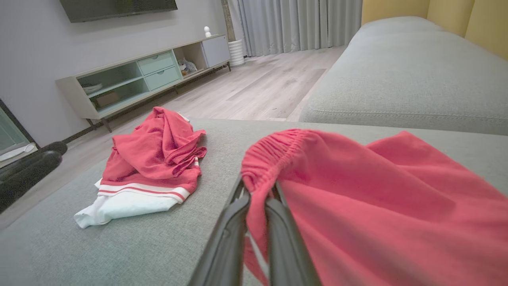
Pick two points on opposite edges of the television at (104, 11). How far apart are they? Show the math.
True size ≈ 100.0 cm
Opposite edges: (65, 11), (165, 11)
Apparent size = 165 − 65 = 100 px
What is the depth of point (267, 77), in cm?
223.8
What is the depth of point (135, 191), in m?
0.27
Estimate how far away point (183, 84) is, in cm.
279.6
